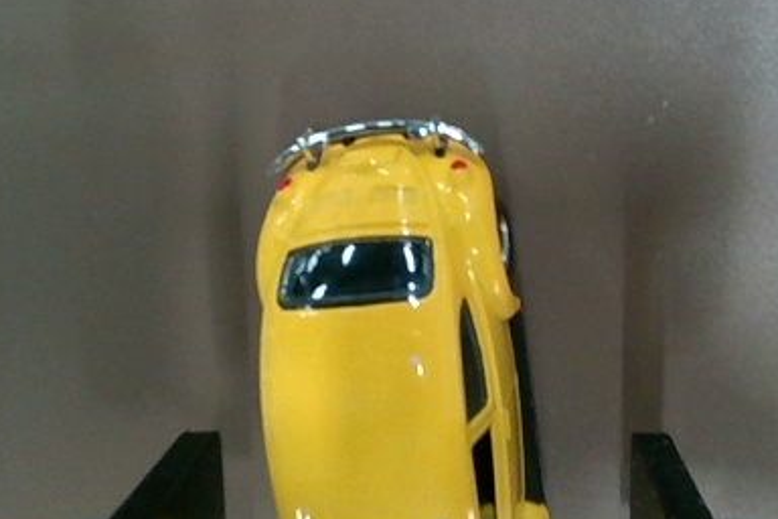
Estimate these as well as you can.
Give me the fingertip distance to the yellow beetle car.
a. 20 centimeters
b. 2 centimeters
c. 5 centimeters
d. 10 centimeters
c. 5 centimeters
